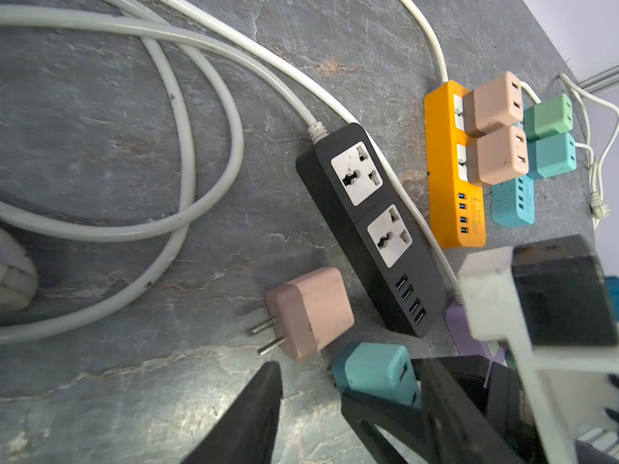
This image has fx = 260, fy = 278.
To group a napkin with the orange power strip near (456, 198), which side of the photo, right or left, should it be placed on?
(1) left
(2) right
-> (2) right
Subtracting the camera distance of the teal plug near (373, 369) from that of the orange power strip near (456, 198), is the result negative or positive?
(1) negative
(2) positive
-> (2) positive
If the camera pans steadily, which direction, right or left, makes the orange power strip near (456, 198) drop out of view soonest?
(1) left
(2) right
-> (1) left
Reading the image line by line, starting at the top like a page of text, which of the teal plug or the black power strip near (371, 223) comes later?
(1) the black power strip
(2) the teal plug
-> (2) the teal plug
If the only one of the orange power strip near (456, 198) and the teal plug left unmoved is the one nearest the lens, is the orange power strip near (456, 198) left unmoved?
(1) no
(2) yes
-> (1) no
